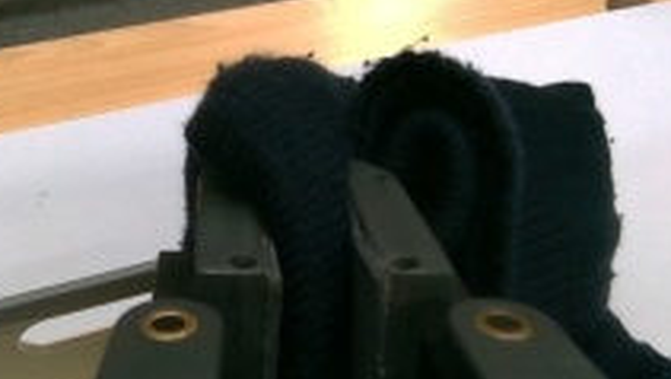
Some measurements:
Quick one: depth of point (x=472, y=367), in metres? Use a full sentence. Along the camera's viewing axis, point (x=472, y=367) is 0.068 metres out.
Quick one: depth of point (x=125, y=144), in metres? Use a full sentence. Along the camera's viewing axis, point (x=125, y=144) is 0.387 metres out.
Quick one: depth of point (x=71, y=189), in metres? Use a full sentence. Along the camera's viewing axis, point (x=71, y=189) is 0.361 metres out.
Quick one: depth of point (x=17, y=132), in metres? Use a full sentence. Along the camera's viewing axis, point (x=17, y=132) is 0.375 metres out.
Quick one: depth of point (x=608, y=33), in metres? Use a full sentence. Along the camera's viewing axis, point (x=608, y=33) is 0.537 metres out.
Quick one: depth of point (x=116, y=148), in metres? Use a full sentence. Along the camera's viewing axis, point (x=116, y=148) is 0.384 metres out.
